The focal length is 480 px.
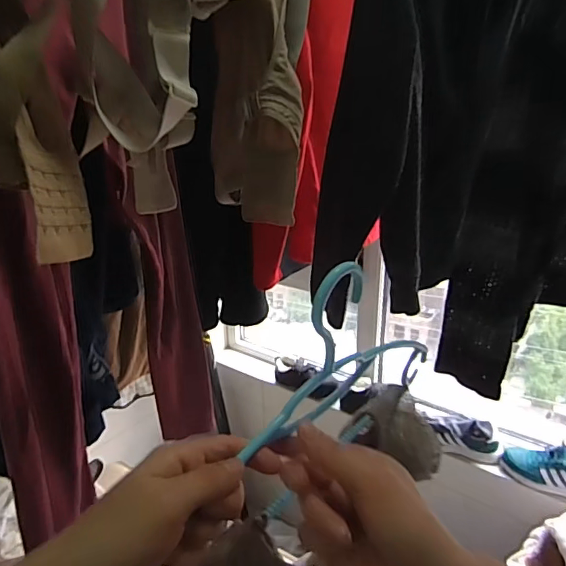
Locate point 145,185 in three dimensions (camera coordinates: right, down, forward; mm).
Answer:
(-135, -96, 466)

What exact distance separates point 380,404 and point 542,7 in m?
0.462

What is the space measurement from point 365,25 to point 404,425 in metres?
0.497

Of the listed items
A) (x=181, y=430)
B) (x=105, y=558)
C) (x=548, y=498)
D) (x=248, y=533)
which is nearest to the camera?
(x=105, y=558)

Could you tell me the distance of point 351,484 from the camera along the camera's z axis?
0.932 ft

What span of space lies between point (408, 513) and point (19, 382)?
35.8 cm

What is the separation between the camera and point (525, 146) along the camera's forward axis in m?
0.553

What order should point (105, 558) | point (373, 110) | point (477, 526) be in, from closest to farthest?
point (105, 558) < point (373, 110) < point (477, 526)

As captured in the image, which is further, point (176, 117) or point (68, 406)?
point (68, 406)

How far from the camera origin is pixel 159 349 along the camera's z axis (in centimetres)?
81.6

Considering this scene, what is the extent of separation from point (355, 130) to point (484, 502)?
1.203 meters

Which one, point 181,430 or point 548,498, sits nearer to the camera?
point 181,430

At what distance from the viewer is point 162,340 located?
0.818 metres

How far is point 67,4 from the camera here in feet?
1.045

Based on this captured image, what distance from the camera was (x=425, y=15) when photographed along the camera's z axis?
63.9cm

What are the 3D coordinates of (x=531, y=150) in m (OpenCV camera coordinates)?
(0.290, -0.154, 0.552)

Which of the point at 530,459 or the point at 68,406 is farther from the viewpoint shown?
the point at 530,459

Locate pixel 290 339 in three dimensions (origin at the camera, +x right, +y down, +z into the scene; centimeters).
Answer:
(2.7, 20.8, 175.3)

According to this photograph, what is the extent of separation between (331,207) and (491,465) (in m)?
1.038

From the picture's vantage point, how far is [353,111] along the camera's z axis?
2.139ft

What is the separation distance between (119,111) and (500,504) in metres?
1.442

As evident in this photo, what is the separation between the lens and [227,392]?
1878 millimetres

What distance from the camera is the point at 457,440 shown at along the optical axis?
136.2 cm
